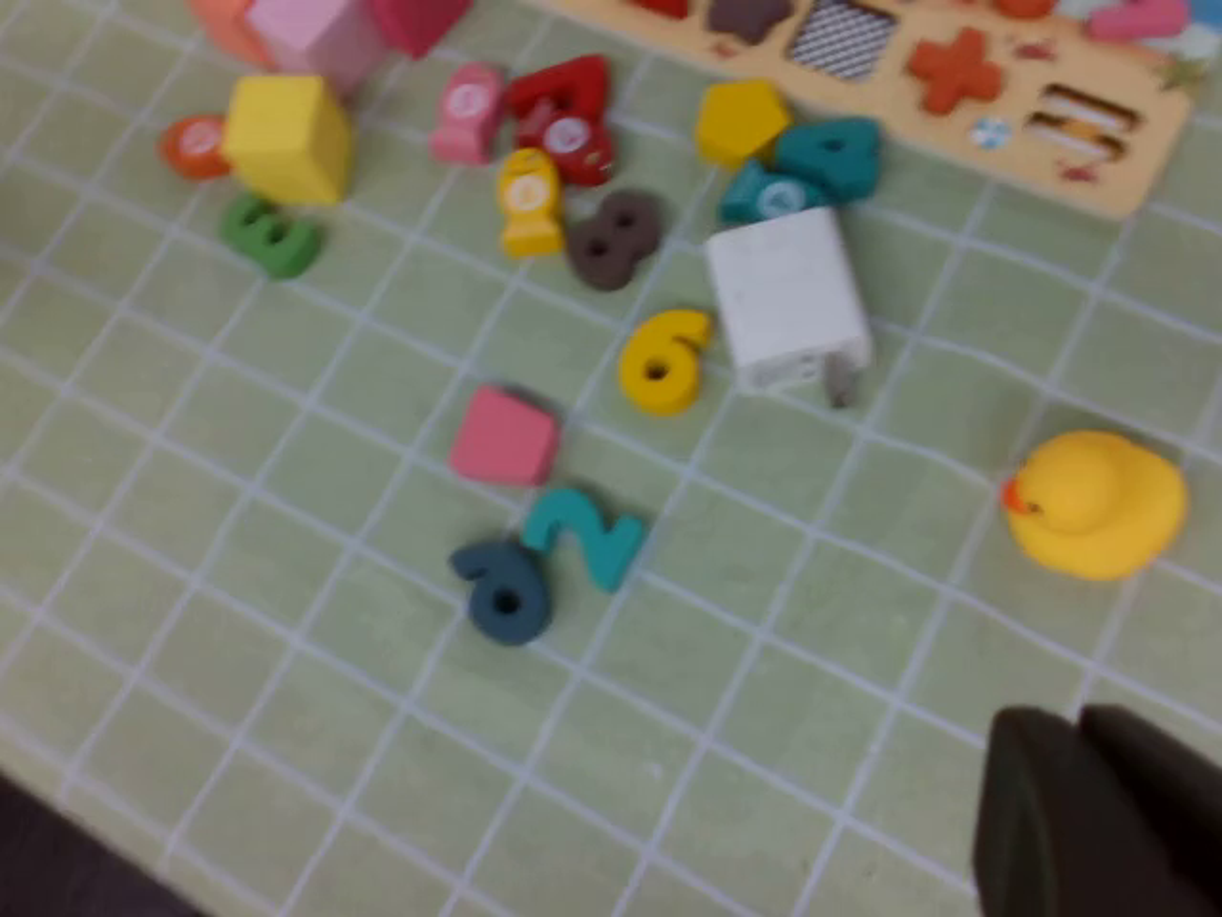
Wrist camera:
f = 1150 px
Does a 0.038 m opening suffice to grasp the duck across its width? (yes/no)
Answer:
no
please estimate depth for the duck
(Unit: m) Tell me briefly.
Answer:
From where the picture was taken, the duck is about 0.350 m away.
